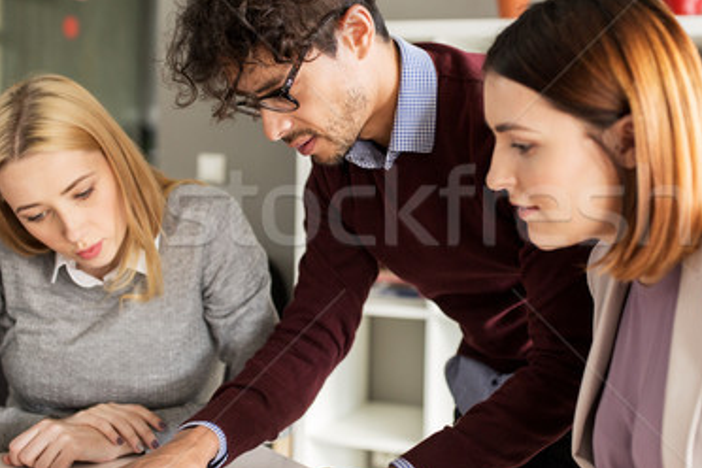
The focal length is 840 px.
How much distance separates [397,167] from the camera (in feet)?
3.91

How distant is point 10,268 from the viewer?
1478mm

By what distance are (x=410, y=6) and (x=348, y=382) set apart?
3.81 feet

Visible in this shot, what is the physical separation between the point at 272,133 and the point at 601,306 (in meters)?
0.50

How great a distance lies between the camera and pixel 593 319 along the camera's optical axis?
38.4 inches

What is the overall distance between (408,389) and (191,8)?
1.80m

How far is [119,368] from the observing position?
4.70ft

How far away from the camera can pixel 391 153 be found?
3.85 ft

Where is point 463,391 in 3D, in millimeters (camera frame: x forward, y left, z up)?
(1424, -191, -268)

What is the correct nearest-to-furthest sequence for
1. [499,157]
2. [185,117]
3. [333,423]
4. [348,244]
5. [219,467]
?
[499,157] → [219,467] → [348,244] → [333,423] → [185,117]

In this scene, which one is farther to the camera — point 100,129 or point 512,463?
point 100,129

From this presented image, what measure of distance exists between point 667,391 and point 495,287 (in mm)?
516

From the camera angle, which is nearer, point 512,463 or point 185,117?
point 512,463

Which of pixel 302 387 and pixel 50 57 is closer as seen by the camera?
pixel 302 387

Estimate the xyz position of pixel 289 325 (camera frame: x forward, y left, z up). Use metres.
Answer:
(1.27, 0.09, -0.14)

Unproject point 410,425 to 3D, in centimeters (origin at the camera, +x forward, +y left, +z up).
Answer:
(249, -18, -57)

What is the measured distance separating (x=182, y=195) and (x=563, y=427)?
32.5 inches

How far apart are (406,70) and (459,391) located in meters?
0.58

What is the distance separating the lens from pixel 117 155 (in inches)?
56.2

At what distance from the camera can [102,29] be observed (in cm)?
325

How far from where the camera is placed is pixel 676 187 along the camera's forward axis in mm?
741

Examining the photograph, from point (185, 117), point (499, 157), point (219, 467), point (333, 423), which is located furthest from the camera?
point (185, 117)

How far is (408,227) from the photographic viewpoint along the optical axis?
1.21 m
